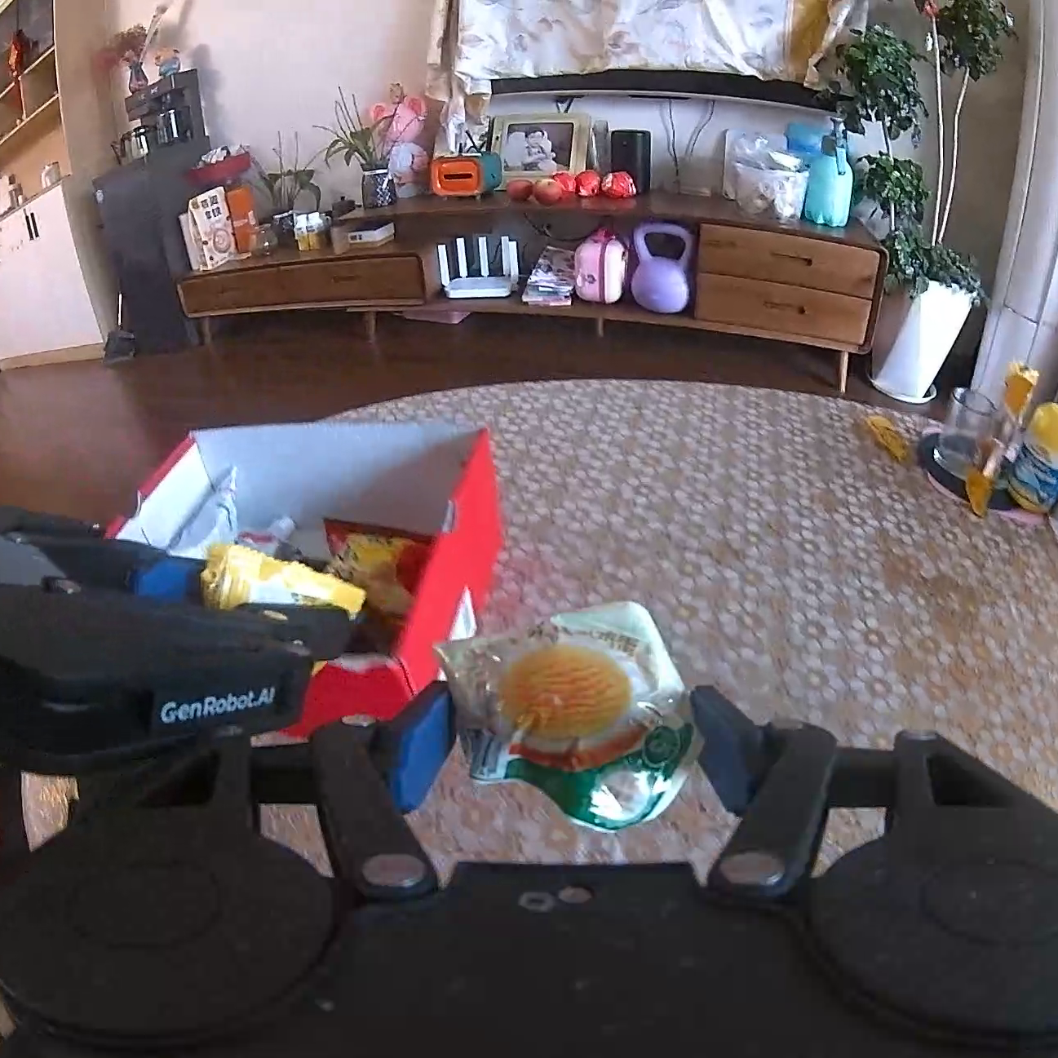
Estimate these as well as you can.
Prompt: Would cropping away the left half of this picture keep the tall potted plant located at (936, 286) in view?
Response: yes

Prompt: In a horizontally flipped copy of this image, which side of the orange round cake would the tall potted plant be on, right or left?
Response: left

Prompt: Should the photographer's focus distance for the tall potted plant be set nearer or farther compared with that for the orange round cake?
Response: farther

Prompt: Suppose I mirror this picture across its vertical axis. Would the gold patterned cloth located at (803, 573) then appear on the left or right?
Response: left

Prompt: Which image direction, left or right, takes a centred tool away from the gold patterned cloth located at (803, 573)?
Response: left

